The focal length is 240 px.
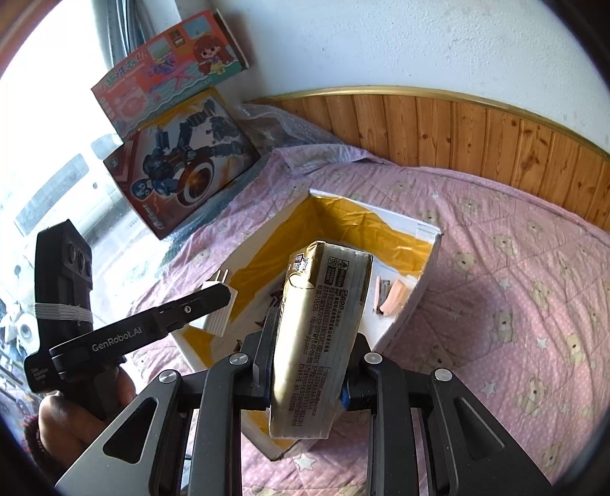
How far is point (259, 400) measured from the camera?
67mm

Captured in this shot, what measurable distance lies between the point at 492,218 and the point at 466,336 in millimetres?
296

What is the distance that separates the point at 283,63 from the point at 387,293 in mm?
732

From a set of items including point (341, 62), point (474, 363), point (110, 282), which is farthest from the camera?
point (110, 282)

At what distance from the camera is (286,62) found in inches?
22.14

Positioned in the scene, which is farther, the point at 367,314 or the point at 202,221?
the point at 202,221

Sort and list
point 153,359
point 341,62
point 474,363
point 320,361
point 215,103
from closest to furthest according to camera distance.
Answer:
point 320,361
point 474,363
point 153,359
point 341,62
point 215,103

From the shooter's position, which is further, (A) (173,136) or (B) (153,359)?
(A) (173,136)

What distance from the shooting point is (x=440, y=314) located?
0.977 ft

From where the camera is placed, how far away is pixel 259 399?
2.64 inches

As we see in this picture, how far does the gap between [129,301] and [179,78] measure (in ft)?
2.283

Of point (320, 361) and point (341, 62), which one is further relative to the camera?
point (341, 62)

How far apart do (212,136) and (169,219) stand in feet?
0.991

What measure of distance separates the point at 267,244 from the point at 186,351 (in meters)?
0.200

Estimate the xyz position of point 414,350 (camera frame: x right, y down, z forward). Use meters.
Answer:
(0.154, 0.133, 0.276)

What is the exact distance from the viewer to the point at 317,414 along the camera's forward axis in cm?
7.4

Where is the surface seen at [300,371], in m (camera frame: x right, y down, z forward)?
(0.000, 0.039, 0.071)

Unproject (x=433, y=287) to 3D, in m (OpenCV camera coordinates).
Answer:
(0.212, 0.055, 0.333)

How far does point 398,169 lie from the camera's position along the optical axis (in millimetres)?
592

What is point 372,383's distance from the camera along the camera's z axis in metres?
0.073

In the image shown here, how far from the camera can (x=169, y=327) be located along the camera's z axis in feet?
0.417

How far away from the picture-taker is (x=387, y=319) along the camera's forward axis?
318 mm

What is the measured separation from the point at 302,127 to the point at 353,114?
17.1cm
